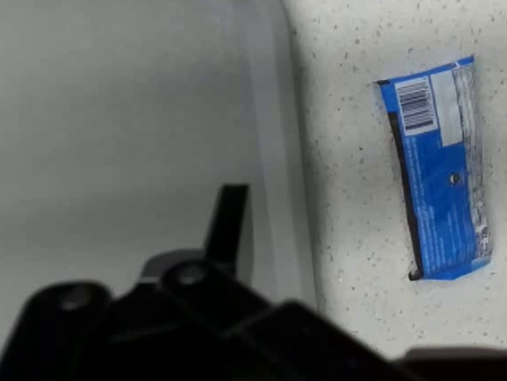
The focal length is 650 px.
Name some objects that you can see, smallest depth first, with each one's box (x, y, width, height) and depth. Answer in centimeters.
- round metal object: [59, 284, 33, 27], 10.6 cm
- round metal object: [176, 262, 30, 24], 11.1 cm
- blue snack bar package: [378, 57, 113, 223], 35.5 cm

